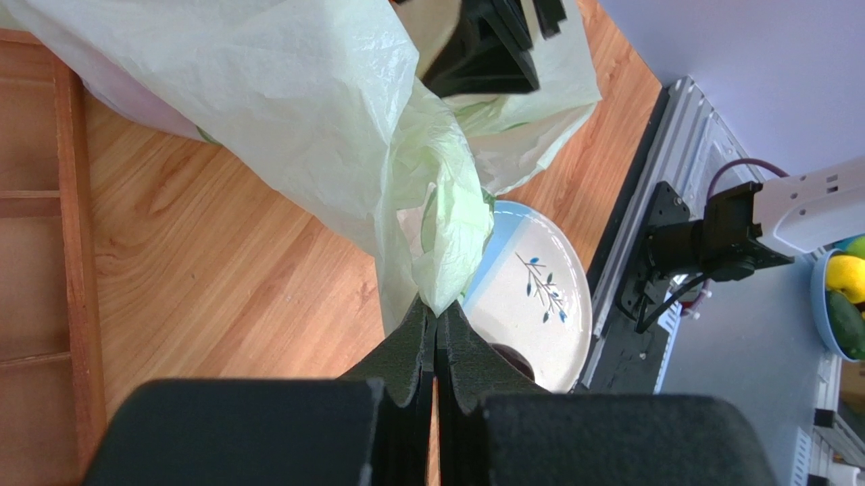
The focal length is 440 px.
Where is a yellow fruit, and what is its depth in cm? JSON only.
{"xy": [845, 268], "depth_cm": 73.0}
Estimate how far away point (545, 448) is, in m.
0.031
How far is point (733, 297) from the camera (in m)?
0.636
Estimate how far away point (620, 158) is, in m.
0.554
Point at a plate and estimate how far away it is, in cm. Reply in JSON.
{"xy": [527, 302], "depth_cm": 43.1}
